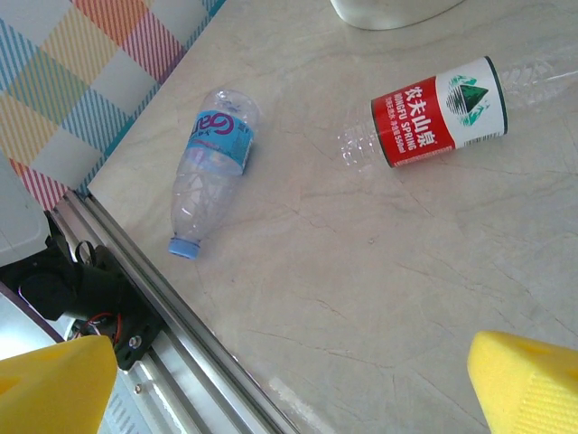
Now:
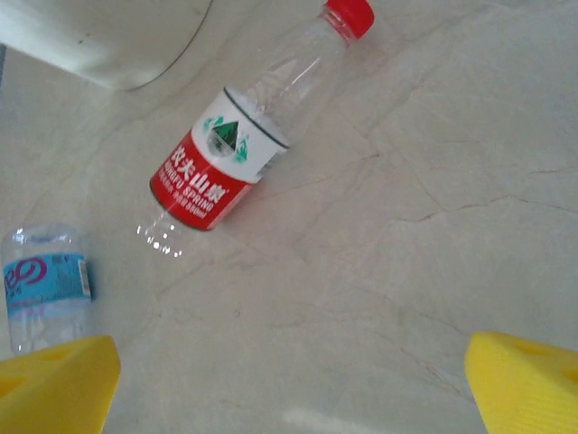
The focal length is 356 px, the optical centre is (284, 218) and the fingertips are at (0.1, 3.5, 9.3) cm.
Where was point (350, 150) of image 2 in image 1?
[559, 161]
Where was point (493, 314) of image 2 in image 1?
out of view
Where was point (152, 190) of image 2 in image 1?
[372, 110]
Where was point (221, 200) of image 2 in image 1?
[425, 147]
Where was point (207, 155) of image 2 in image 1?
[441, 105]
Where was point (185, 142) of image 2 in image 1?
[425, 85]
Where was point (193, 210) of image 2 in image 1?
[399, 142]
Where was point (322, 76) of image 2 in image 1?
[569, 89]
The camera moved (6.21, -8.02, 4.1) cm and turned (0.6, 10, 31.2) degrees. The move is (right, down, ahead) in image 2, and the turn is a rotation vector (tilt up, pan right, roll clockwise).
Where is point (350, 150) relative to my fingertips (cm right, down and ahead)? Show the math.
Match in image 1: (559, 161)
Lens distortion: small
With the camera's turn undone = (559, 161) rotated by (-0.6, -10, -31.2) degrees = (414, 64)
Parallax in y = 64 - 150 = -86 px
Pixels from centre = 64 - 218 = -154 px
Depth = (focal length · move down - pixels from centre · move ahead) / parallax = (356 · (-8.02) - (-154) · 4.1) / (-86) = (-2855.12 - (-631.4)) / (-86) = -2223.72 / (-86) = 25.9 cm
Right of the camera = (x - centre x) · depth / focal length = (350 - 284) · 25.9 / 356 = 4.8 cm
Down from the camera = (y - centre y) · depth / focal length = (150 - 218) · 25.9 / 356 = -4.9 cm
Offset = (right, down, depth) - fingertips = (4.8, -4.9, 25.9) - (0.1, 3.5, 9.3) = (4.7, -8.4, 16.6) cm
Between the fingers? no
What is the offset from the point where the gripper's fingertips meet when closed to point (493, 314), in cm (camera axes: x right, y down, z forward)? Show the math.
Match in image 1: out of view, so can't triangulate
Estimated depth ≈ 19.7 cm
Right of the camera ≈ 11.7 cm
Down from the camera ≈ 5.4 cm
Offset = (right, down, depth) - fingertips = (11.7, 5.4, 19.7) - (0.1, 3.5, 9.3) = (11.6, 1.9, 10.4) cm
Between the fingers? no
